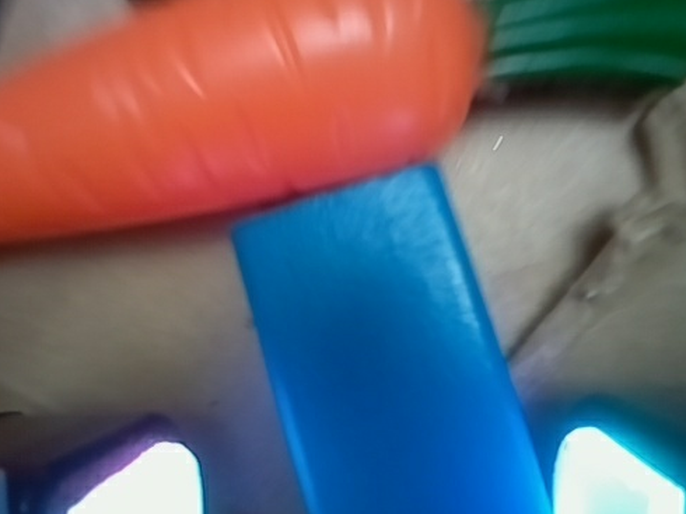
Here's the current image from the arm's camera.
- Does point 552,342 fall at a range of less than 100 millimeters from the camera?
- Yes
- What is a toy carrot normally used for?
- It is normally used for pretend play, such as make-believe cooking.
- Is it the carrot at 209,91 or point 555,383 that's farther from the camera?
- Point 555,383
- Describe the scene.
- A shiny orange toy carrot with a green top lies across the upper part of the view, and a blue rectangular block sits just below it. They rest on a dull beige-grey surface with a crease or edge on the right. Two bright, glare-lit shapes, probably the gripper's fingertips, show at the bottom corners.
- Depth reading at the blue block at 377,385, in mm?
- 59 millimeters
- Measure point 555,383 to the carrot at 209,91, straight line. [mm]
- 66 millimeters
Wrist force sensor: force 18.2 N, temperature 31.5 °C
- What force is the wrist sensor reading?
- The wrist sensor is reading a force of 18.2 N.
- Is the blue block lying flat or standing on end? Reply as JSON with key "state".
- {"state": "lying flat"}
